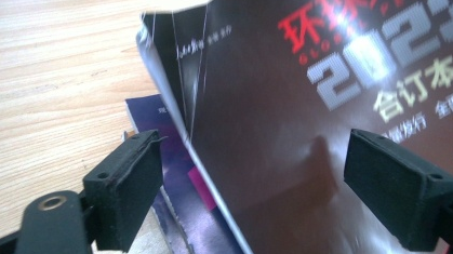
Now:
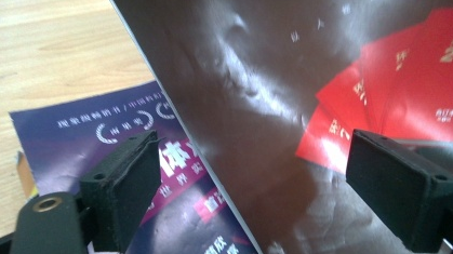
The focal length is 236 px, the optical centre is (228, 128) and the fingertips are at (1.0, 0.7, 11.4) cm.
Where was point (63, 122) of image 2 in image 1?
[161, 109]
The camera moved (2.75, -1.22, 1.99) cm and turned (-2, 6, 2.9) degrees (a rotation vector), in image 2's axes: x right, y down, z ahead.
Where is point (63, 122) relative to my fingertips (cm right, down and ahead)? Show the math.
Same point in image 1: (161, 109)
Lens distortion: small
With the camera's turn undone = (161, 109) rotated by (2, -6, -2.9) degrees = (132, 104)
Shift in x = 132 - 63 = 69 px
Pixels from centre = 132 - 228 = -96 px
Depth = (focal length * move right - pixels from centre * move ahead) / shift = (236 * 2.75 - (-96) * 1.99) / 69 = (649 - (-191.04)) / 69 = 840.04 / 69 = 12.2 cm
Right of the camera ≈ -8.7 cm
Down from the camera ≈ -0.3 cm
Offset = (right, down, depth) - fingertips = (-8.7, -0.3, 12.2) - (1.0, 0.7, 11.4) = (-9.7, -1.0, 0.8) cm
Between the fingers? no
